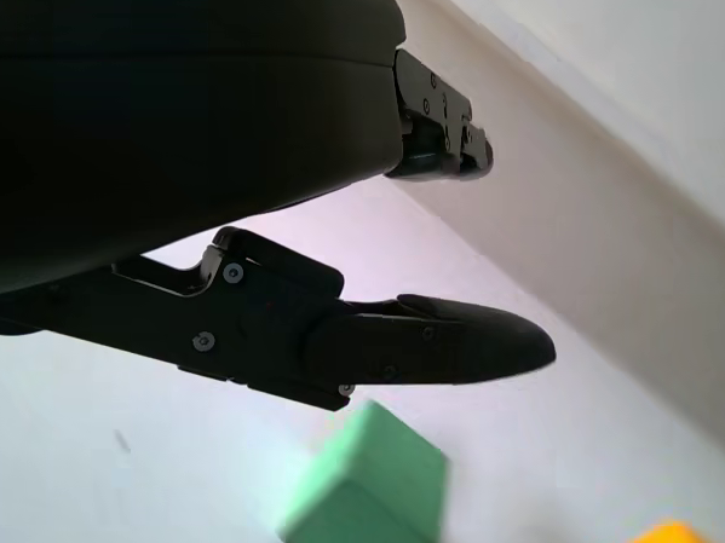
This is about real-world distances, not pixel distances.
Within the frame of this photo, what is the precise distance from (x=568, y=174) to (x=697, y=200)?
0.423 ft

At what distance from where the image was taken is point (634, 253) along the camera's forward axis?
501mm

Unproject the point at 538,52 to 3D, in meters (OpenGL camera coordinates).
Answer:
(0.171, 0.214, -0.459)

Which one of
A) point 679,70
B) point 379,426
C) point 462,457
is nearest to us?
point 379,426

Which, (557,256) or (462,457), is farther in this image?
(557,256)

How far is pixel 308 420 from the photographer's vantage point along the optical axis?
224 mm

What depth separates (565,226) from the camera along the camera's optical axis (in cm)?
50.5

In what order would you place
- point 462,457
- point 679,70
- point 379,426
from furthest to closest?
point 679,70 → point 462,457 → point 379,426

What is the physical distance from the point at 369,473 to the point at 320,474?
0.023 m

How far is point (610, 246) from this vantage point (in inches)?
19.79

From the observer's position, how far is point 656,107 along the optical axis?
0.455m

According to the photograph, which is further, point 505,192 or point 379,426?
point 505,192

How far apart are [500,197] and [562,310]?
0.144m

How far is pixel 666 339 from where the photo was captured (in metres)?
0.516

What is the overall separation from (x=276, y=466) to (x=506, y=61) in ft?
1.429

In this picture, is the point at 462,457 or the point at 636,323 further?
the point at 636,323

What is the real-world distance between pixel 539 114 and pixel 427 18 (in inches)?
5.79

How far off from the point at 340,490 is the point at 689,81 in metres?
0.493

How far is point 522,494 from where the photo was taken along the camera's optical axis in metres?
0.279

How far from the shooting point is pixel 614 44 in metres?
0.443

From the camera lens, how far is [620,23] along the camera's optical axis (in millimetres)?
437

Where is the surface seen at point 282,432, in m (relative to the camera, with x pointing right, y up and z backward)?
(-0.036, -0.072, -0.212)

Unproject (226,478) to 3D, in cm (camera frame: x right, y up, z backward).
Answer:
(-5.3, -8.1, -18.5)
